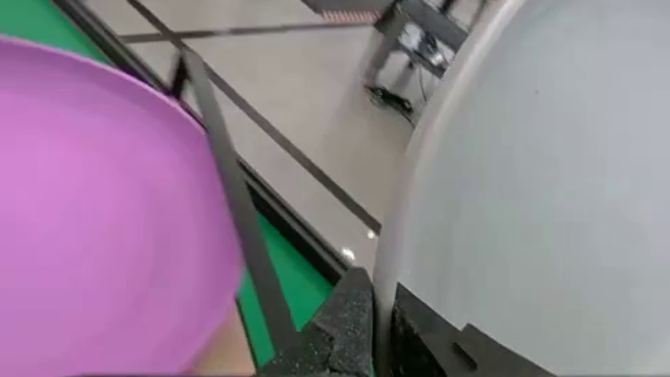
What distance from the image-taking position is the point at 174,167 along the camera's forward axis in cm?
20.4

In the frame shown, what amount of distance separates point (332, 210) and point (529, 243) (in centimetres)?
168.8

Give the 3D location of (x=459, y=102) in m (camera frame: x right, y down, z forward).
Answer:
(0.025, -0.017, 0.090)

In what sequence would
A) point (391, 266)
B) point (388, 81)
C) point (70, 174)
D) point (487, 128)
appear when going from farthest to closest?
point (388, 81) > point (70, 174) > point (487, 128) > point (391, 266)

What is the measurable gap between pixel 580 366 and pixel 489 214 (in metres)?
0.067

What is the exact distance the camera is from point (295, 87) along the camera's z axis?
7.703 feet

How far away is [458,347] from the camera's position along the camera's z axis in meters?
0.066

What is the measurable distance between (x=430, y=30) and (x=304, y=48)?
760mm

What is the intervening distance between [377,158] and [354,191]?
1.081 ft

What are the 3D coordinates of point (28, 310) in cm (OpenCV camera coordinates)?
(-10.5, 4.2, 14.7)

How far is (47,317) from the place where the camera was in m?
0.147

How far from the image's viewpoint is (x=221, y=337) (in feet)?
0.505

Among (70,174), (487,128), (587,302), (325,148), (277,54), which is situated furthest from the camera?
(277,54)

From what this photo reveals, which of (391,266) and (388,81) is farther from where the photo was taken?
(388,81)

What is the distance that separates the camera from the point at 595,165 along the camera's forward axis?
0.135 metres

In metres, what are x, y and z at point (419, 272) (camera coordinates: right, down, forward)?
(0.022, 0.022, 0.115)

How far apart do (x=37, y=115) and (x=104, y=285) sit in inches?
3.67

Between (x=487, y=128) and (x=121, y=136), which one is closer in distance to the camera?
(x=487, y=128)

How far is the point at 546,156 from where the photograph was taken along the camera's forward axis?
0.417 ft

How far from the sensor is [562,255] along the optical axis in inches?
5.39

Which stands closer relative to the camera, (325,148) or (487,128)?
(487,128)

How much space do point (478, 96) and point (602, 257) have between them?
0.073 m

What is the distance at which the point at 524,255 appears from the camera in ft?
0.431
